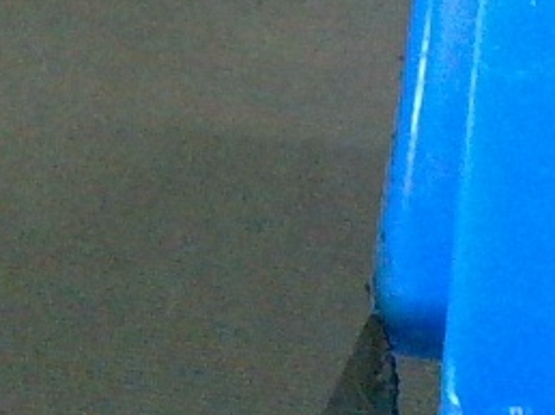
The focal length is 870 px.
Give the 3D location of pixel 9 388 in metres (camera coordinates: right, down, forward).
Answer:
(-0.100, 0.068, 0.355)

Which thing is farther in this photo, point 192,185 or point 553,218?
point 192,185

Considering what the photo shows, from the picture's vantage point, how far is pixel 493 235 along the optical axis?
0.072m

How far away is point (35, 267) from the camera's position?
0.388 m

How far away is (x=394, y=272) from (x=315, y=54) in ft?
1.294

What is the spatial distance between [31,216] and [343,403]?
1.142 ft

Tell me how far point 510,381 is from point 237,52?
0.410 metres

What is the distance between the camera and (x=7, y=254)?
0.394 metres

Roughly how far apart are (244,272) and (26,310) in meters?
0.088

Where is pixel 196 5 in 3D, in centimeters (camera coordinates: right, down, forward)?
(-4.4, -11.4, 49.1)

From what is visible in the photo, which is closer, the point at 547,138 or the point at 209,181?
the point at 547,138

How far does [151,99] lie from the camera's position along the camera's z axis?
44.7 centimetres

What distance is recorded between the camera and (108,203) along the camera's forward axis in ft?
1.335

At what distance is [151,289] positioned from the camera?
1.234ft

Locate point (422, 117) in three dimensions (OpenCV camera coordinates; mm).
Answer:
(13, -8, 78)

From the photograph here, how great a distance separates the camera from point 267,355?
352 mm

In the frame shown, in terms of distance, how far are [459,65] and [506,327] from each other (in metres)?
0.024

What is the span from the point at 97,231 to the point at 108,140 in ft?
0.179

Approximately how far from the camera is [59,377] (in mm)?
355

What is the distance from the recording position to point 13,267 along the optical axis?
0.389 m
